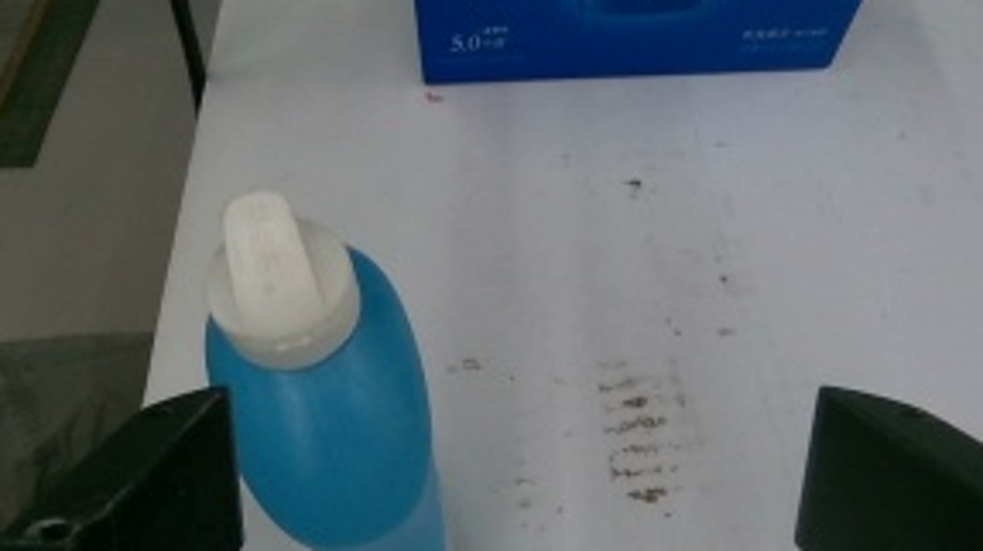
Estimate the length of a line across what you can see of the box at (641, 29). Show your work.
Real size ≈ 23.9 cm
Endpoints: (419, 29), (844, 29)
Size in the image = 844 - 419 = 425 px
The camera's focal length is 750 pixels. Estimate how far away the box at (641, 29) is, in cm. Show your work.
Depth = focal length * real size / size in the image = 750 * 23.9 / 425 = 42.2 cm
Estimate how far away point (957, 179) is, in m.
0.399
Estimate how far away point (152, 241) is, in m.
1.236
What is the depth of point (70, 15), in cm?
151.6
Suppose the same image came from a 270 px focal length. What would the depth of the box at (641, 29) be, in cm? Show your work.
Depth = focal length * real size / size in the image = 270 * 23.9 / 425 = 15.2 cm
